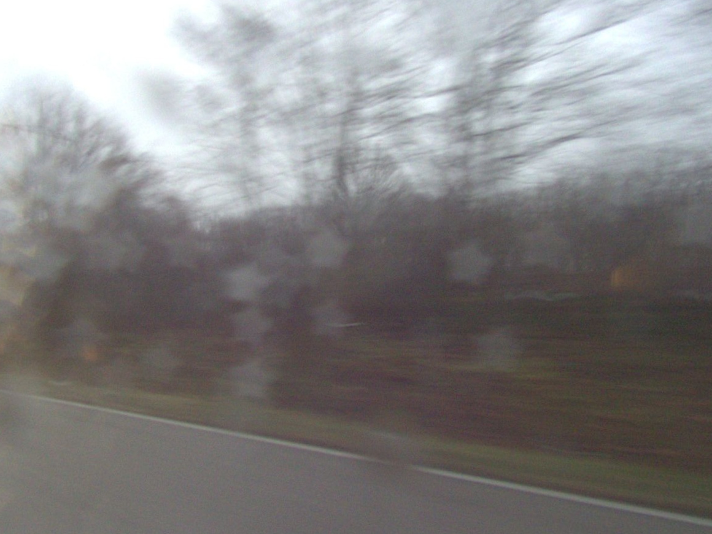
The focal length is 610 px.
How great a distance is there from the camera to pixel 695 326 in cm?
894

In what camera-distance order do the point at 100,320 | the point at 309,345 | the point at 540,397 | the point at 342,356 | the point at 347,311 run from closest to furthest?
the point at 540,397 → the point at 342,356 → the point at 309,345 → the point at 347,311 → the point at 100,320

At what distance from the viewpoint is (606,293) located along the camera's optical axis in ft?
33.3

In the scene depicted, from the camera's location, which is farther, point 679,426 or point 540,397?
point 540,397

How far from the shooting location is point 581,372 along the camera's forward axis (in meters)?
8.91

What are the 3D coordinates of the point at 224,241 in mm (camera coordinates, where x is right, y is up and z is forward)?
(-3280, 621, 15051)

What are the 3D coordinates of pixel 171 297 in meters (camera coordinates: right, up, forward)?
(-5.06, -0.79, 16.30)

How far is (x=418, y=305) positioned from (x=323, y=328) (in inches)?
77.3

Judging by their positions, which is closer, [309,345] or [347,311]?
[309,345]

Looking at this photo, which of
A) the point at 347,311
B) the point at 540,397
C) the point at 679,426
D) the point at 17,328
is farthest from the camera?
the point at 17,328

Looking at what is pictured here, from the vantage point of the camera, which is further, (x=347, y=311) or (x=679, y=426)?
(x=347, y=311)

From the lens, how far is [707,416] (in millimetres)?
7533

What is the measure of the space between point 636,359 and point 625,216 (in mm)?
2246

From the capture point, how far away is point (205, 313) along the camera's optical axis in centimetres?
1506

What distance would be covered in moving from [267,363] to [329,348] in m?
1.31

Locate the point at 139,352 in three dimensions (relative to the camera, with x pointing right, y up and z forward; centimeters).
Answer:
(-524, -200, 1424)

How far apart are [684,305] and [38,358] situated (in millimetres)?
15770

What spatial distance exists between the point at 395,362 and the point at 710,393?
4.32 meters

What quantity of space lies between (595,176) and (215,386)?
304 inches

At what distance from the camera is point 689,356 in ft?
28.3

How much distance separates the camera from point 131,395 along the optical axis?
11004 mm

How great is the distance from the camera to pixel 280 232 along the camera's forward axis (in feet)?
49.8

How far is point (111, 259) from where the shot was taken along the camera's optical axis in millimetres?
17678
